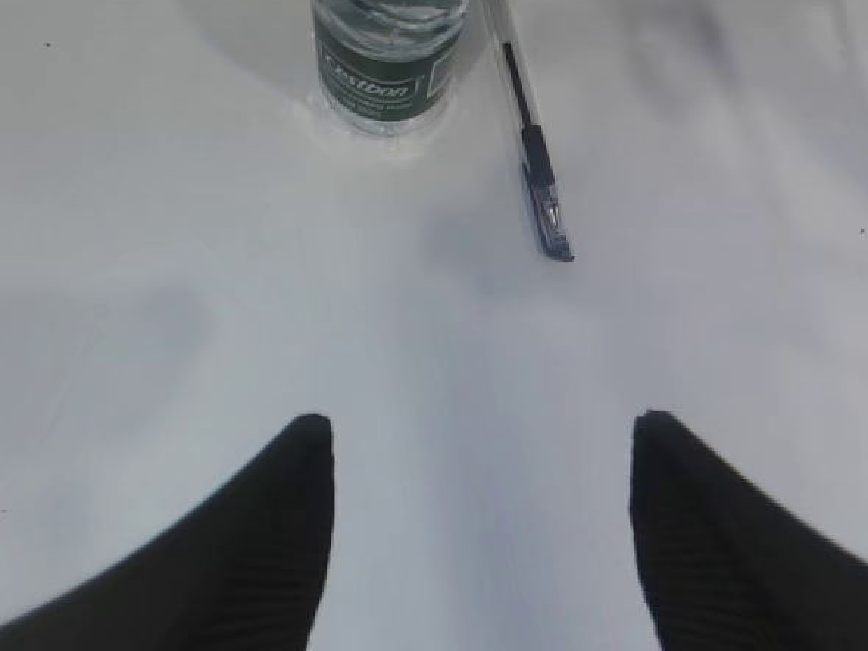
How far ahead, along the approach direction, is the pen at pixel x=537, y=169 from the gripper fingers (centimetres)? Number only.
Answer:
23.9
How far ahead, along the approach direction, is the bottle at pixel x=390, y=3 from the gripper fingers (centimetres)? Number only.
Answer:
15.5
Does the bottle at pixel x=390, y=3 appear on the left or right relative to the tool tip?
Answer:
left
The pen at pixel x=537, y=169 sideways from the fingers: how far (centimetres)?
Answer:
2.8 right
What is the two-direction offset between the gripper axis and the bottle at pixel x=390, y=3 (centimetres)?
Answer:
3.0 left, 7.0 up
